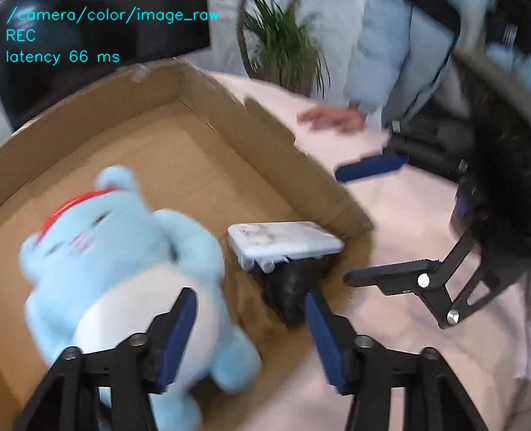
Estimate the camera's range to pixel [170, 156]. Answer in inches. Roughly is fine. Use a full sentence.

In camera coordinates, pixel [170, 156] has a depth of 11 in.

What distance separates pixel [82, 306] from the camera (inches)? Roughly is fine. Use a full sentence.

Pixel [82, 306] has a depth from the camera of 4 in.

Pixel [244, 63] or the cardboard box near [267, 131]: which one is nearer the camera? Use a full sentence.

Comparing pixel [244, 63] and the cardboard box near [267, 131], the smaller distance from the camera belongs to the cardboard box near [267, 131].

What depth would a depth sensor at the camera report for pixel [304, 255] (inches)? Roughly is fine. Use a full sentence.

The depth of pixel [304, 255] is 8 in.

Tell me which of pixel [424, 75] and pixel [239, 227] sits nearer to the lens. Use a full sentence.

In the comparison between pixel [424, 75] and pixel [239, 227], the closer to the camera is pixel [239, 227].

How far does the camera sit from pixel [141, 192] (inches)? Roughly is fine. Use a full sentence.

The distance between the lens and pixel [141, 192] is 10 in.

